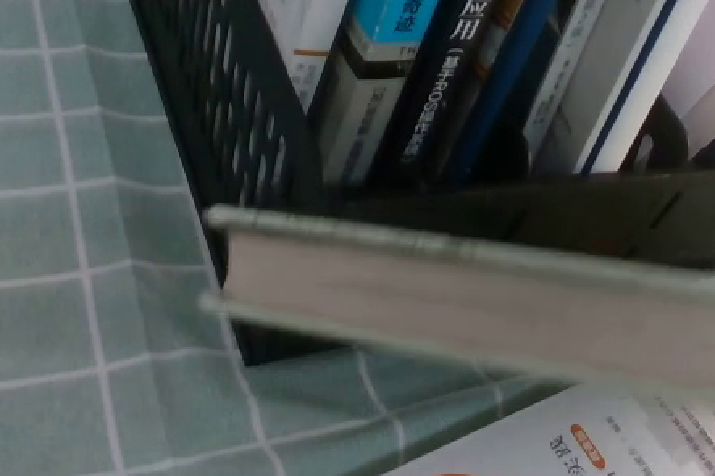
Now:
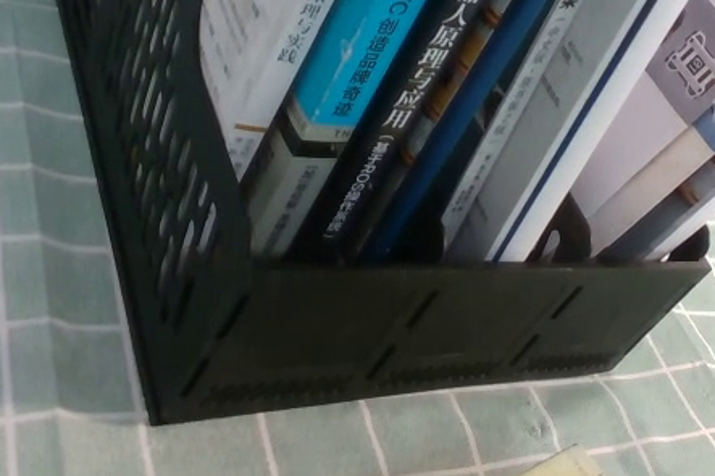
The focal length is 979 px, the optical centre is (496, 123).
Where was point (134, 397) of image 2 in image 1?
[225, 336]
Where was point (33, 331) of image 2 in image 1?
[116, 276]
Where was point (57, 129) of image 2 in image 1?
[122, 70]
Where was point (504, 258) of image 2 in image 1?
[595, 170]
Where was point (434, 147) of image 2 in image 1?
[508, 57]
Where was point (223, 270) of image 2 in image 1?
[297, 204]
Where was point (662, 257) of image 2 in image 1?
out of view
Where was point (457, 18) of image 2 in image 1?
out of view
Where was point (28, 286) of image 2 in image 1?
[108, 232]
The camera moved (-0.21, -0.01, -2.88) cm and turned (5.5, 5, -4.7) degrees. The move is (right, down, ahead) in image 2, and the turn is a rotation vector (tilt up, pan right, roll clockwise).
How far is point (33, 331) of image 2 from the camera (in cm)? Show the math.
Match in image 1: (116, 276)
Lens distortion: small
Without the rotation = (116, 276) rotated by (-5.5, -5, 4.7) degrees = (-11, 345)
Parallax in x = -11 − 33 = -44 px
Pixels from centre = -11 − 496 = -507 px
Depth = (focal length × move right − pixels from centre × move ahead) ÷ parallax = (979 × (-0.21) − (-507) × (-2.88)) ÷ (-44) = (-205.59 − 1460.16) ÷ (-44) = -1665.75 ÷ (-44) = 37.9 cm
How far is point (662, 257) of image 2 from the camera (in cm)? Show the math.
Match in image 1: out of view, so can't triangulate
Depth by eye ≈ 48.3 cm
